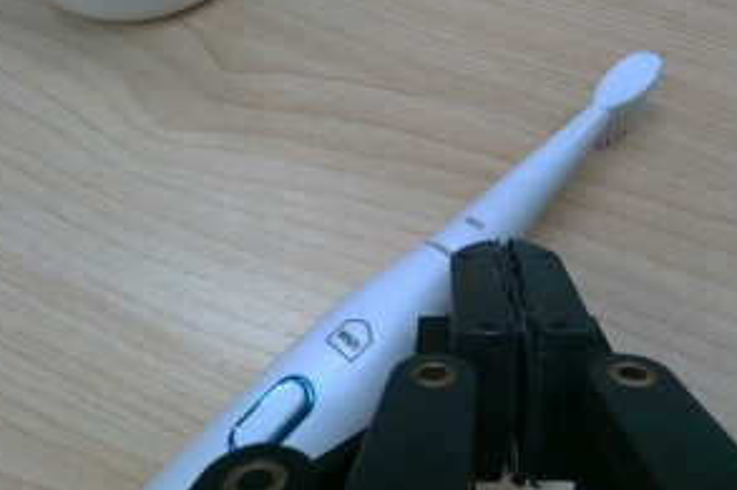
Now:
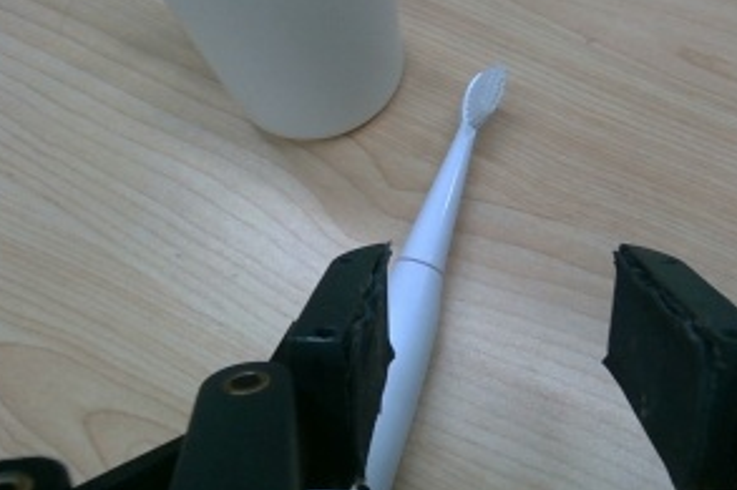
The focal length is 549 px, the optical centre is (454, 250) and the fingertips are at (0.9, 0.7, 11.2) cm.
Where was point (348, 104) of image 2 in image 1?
out of view
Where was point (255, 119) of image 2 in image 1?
[57, 1]
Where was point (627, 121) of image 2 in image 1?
out of view
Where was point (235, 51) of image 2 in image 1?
out of view
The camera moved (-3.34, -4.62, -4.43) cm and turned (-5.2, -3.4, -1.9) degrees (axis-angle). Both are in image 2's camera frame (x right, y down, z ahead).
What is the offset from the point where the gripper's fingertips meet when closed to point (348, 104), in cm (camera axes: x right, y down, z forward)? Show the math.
In image 1: out of view, so can't triangulate
Estimated depth ≈ 19.8 cm
Right of the camera = (x - centre x) * depth / focal length = (348 - 454) * 19.8 / 549 = -3.8 cm
Down from the camera = (y - centre y) * depth / focal length = (104 - 250) * 19.8 / 549 = -5.3 cm
From the fingertips = (right, down, depth) - fingertips = (-3.8, -5.3, 19.8) - (0.9, 0.7, 11.2) = (-4.7, -6.0, 8.6) cm
Between the fingers? no
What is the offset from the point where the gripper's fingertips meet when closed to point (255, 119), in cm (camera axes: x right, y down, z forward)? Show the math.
In image 1: (57, 1)
Lens distortion: small
With the camera's turn undone = (57, 1) rotated by (5.2, 3.4, 1.9) degrees = (97, -63)
Parallax in y = -63 - 119 = -182 px
Pixels from centre = -63 - 250 = -313 px
Depth = (focal length * move down - pixels from centre * move ahead) / parallax = (549 * (-4.62) - (-313) * (-4.43)) / (-182) = (-2536.38 - 1386.59) / (-182) = -3922.97 / (-182) = 21.6 cm
Right of the camera = (x - centre x) * depth / focal length = (255 - 454) * 21.6 / 549 = -7.8 cm
Down from the camera = (y - centre y) * depth / focal length = (119 - 250) * 21.6 / 549 = -5.2 cm
From the fingertips = (right, down, depth) - fingertips = (-7.8, -5.2, 21.6) - (0.9, 0.7, 11.2) = (-8.7, -5.9, 10.4) cm
Between the fingers? no
